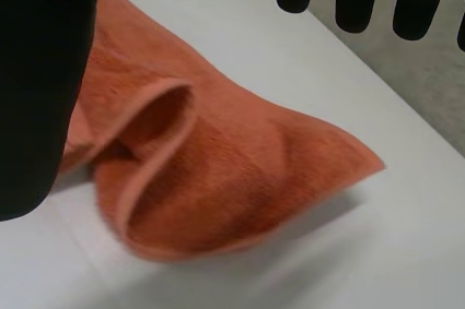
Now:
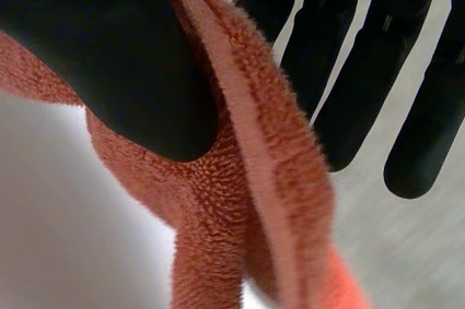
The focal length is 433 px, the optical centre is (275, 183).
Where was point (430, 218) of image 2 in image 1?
out of view
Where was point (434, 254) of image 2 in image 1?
out of view
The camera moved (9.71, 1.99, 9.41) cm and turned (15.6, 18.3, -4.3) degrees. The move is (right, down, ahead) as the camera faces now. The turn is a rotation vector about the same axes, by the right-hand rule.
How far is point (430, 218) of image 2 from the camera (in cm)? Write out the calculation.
Same point in image 1: out of view, so can't triangulate
Estimated depth ≈ 49.4 cm
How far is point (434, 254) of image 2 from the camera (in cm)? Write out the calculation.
Same point in image 1: out of view, so can't triangulate
Estimated depth ≈ 49.2 cm
